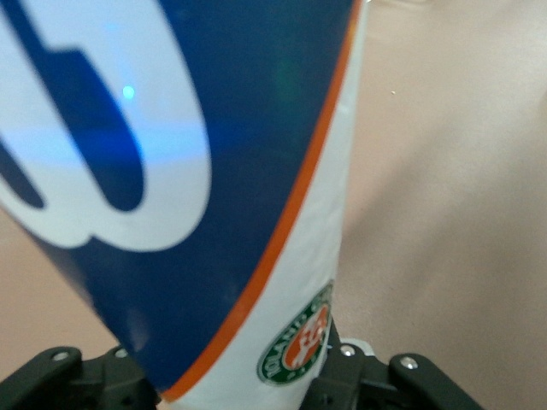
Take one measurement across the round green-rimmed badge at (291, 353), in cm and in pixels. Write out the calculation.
Actual size ≈ 2.4 cm
Endpoints: (267, 382), (330, 310)
Size in pixels = sqrt((330 - 267)^2 + (382 - 310)^2) = 96 px
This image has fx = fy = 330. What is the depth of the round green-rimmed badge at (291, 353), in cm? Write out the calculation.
Depth = focal length * actual size / size in pixels = 330 * 2.4 / 96 = 8.2 cm
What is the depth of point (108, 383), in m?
0.088
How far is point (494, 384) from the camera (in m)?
0.222
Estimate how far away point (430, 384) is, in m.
0.085
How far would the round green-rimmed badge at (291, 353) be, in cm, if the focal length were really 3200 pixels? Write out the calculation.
Depth = focal length * actual size / size in pixels = 3200 * 2.4 / 96 = 80.0 cm
